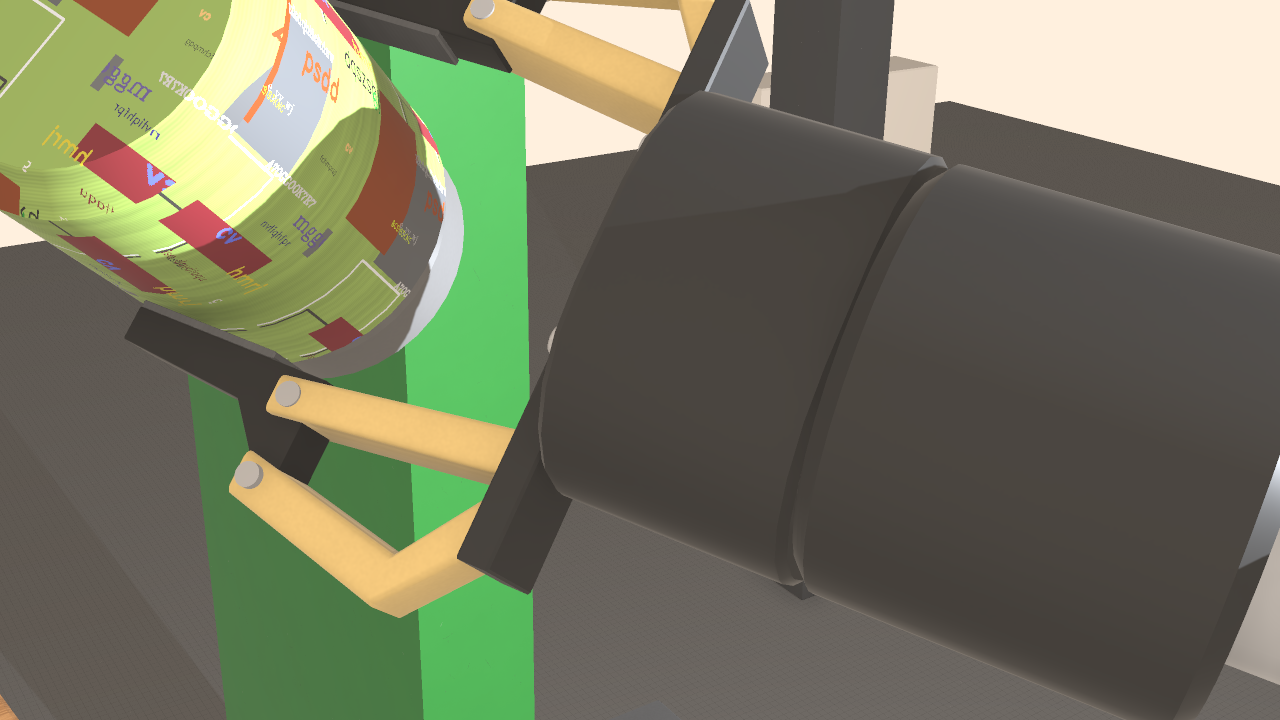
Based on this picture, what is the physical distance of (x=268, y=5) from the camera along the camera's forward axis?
0.23 meters

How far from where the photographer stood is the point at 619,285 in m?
0.21

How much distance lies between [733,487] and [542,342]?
132.61 inches

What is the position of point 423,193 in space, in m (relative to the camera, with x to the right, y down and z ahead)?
(-0.042, -0.032, 0.282)

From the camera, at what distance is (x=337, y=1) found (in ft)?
0.90

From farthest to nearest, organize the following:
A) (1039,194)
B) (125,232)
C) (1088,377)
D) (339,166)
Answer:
(339,166)
(125,232)
(1039,194)
(1088,377)

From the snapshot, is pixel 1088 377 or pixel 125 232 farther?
pixel 125 232

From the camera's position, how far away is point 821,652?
7.673 feet

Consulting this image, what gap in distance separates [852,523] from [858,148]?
0.06m

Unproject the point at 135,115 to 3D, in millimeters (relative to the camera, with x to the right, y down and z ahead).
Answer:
(-77, -37, 222)

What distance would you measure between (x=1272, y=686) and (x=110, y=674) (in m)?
1.82

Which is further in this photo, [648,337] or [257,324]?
[257,324]

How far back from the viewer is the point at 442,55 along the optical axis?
10.78 inches

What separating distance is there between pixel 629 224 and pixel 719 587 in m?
2.34

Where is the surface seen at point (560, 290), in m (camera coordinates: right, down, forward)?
(-0.215, -0.188, 3.920)

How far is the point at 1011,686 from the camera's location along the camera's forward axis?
226.0 centimetres

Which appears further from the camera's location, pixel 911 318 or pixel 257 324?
pixel 257 324

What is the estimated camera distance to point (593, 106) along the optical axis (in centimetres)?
26.6

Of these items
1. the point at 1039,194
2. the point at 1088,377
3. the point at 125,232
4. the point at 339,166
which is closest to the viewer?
the point at 1088,377

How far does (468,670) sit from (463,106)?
0.48 meters

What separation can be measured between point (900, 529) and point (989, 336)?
29 mm

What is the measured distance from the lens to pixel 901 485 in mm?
195

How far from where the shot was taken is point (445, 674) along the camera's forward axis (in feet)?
4.01
